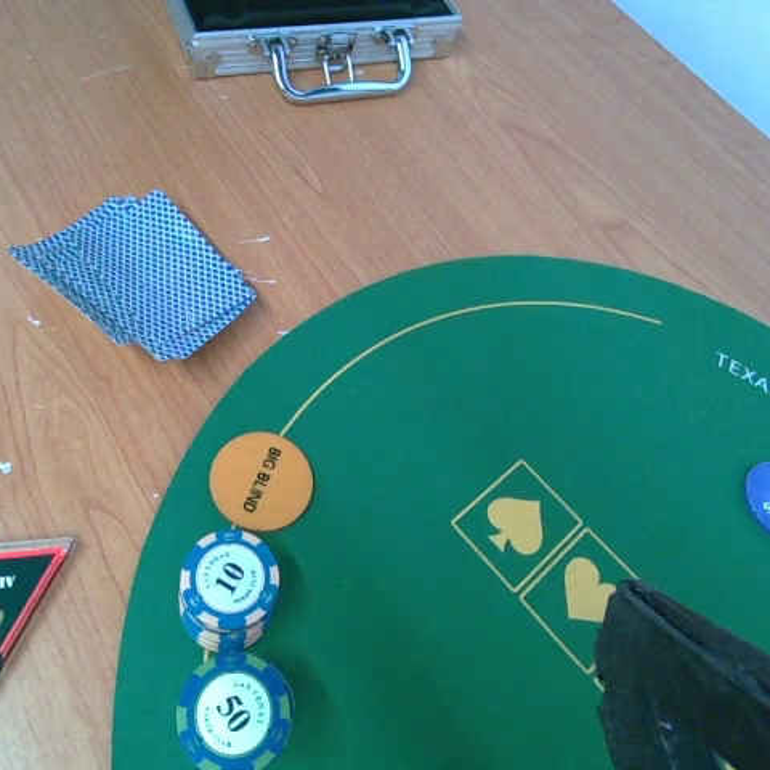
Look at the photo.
In this photo, which way should my eyes move to go from the red-edged triangle located at (23, 570) to the case handle located at (353, 89), right or left?
a: right b: left
Answer:
a
Suppose a light puff of air blows the case handle located at (353, 89) slightly toward the camera's right. Do the case handle located at (353, 89) and the red-edged triangle located at (23, 570) end up further apart or closer together?
a: further apart b: closer together
Answer:
a
Using top-left origin pixel coordinates, which of the red-edged triangle located at (23, 570) or the case handle located at (353, 89) has the maximum vertical coordinate?
a: the case handle b: the red-edged triangle
Answer:
b
If a cord tied at the lens exactly reached the red-edged triangle located at (23, 570), would it be too short for the case handle located at (353, 89)?
a: yes b: no
Answer:
a
Which of the red-edged triangle located at (23, 570) or the case handle located at (353, 89) leaves more empty space between itself and the top of the image?
a: the red-edged triangle b: the case handle
Answer:
a
